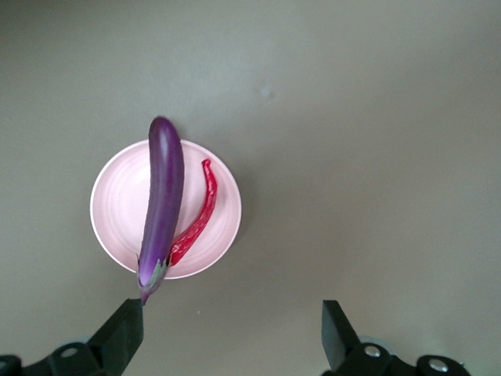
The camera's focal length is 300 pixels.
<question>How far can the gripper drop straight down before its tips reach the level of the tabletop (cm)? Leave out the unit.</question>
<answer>28.9</answer>
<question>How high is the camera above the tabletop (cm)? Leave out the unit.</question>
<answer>43.5</answer>
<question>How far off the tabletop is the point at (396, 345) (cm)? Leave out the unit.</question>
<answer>0.0</answer>
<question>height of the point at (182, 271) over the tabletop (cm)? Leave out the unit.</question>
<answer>1.6</answer>
